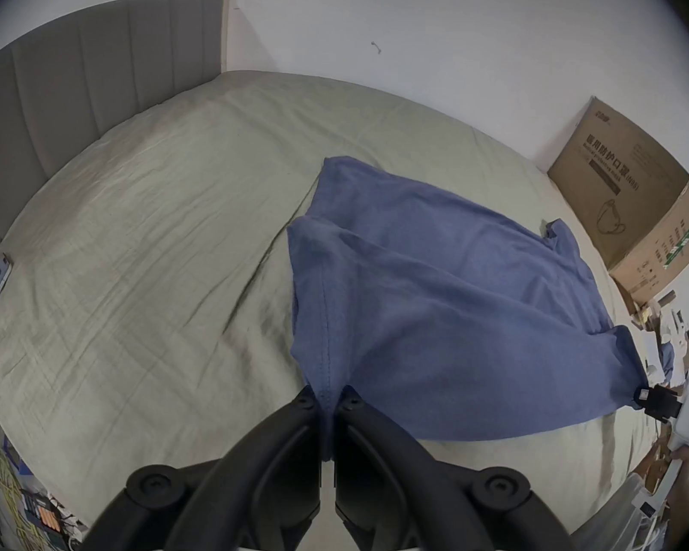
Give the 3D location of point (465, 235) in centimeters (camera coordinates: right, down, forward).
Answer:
(15.8, -5.3, 29.2)

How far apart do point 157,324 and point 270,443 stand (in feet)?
0.525

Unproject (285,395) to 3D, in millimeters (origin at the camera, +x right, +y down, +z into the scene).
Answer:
(-41, 84, 153)

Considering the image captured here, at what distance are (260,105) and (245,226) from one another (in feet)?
1.289

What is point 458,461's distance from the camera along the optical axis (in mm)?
144

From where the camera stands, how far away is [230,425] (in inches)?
5.21

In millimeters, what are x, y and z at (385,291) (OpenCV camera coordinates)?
(35, 14, 205)

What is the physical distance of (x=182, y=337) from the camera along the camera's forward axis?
15.7cm

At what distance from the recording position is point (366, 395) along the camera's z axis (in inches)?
6.36

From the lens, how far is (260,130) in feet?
1.171

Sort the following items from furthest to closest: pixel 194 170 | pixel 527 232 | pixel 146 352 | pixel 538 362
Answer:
pixel 527 232
pixel 194 170
pixel 538 362
pixel 146 352

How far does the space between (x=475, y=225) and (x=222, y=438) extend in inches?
14.53

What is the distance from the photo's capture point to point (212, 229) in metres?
0.220

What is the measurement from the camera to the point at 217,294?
18.4cm

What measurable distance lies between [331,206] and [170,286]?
0.184 m

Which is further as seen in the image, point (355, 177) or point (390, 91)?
point (390, 91)

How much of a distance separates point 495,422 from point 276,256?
0.821 feet

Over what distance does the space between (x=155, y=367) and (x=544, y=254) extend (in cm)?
52.0

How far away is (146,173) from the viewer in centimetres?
25.1

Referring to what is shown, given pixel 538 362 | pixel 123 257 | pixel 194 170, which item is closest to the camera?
pixel 123 257

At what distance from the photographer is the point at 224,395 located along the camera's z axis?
14.3cm

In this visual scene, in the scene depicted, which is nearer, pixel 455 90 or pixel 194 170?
pixel 194 170

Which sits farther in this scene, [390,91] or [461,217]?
[390,91]
